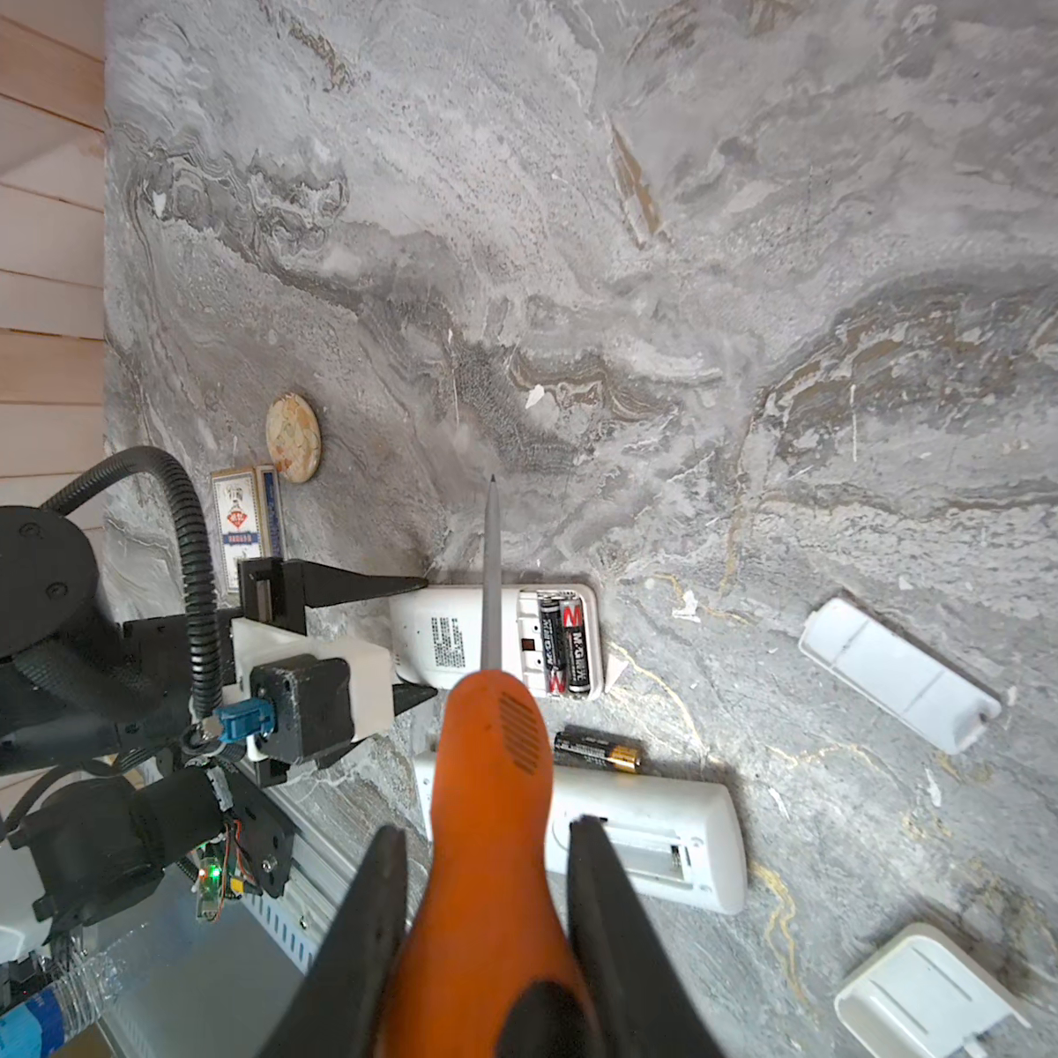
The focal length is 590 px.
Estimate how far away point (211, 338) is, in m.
0.457
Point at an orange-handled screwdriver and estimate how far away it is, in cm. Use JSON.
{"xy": [484, 982], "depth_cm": 6.2}
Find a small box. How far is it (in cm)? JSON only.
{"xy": [243, 490], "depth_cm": 42.3}
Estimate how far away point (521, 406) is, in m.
0.300
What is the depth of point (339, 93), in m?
0.348
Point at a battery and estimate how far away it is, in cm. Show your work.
Position in the image: (578, 677)
Edges: (570, 599), (579, 695)
Size in the image = √((579 − 570)² + (695 − 599)²) = 96 px
Actual size ≈ 4.5 cm
Depth = focal length × actual size / size in the image = 590 × 4.5 / 96 = 27.7 cm
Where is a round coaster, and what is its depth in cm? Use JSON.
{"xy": [290, 428], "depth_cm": 40.0}
